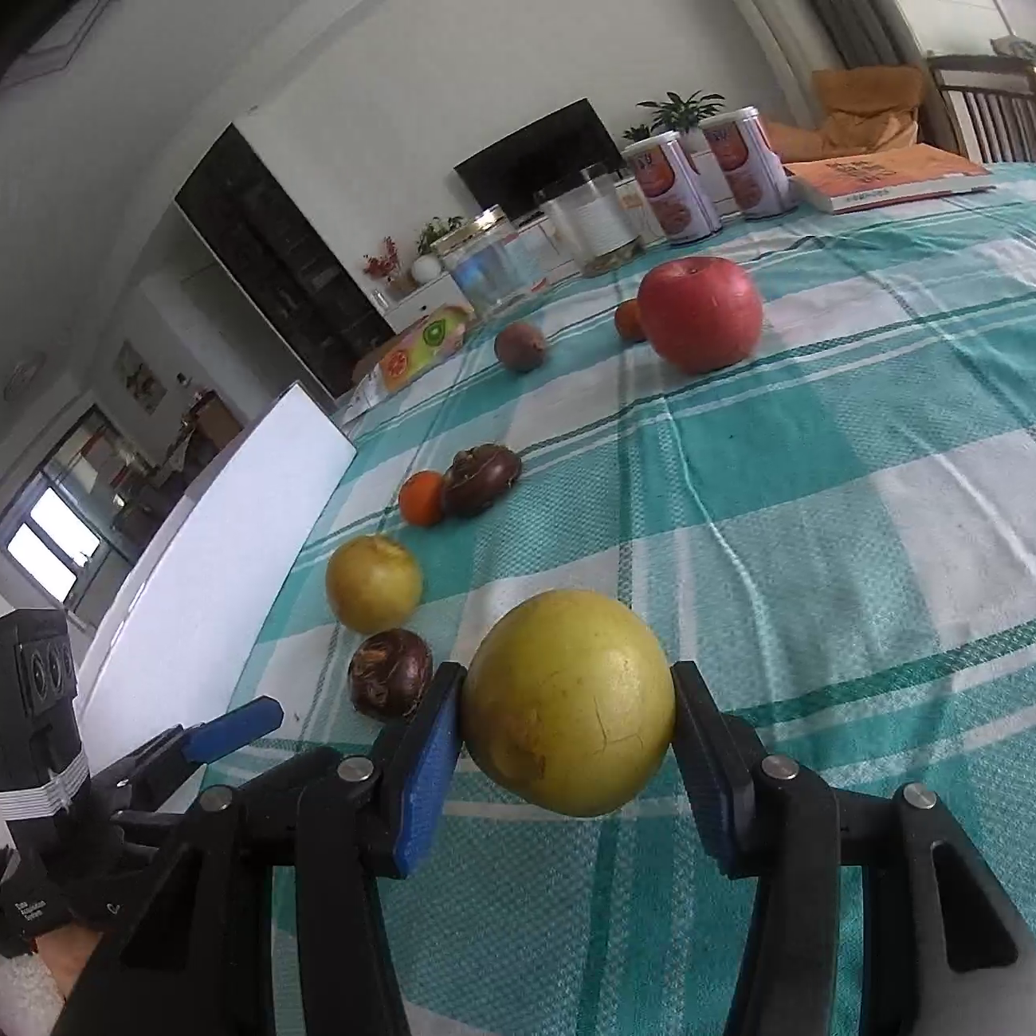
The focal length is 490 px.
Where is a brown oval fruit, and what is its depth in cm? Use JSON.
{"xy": [484, 472], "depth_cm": 24.9}
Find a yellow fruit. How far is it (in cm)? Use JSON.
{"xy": [567, 706], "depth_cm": 8.9}
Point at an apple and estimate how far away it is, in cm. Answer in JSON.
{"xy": [700, 304], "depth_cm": 21.1}
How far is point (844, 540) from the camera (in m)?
0.142
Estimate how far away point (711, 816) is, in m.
0.071
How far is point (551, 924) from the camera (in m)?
0.107
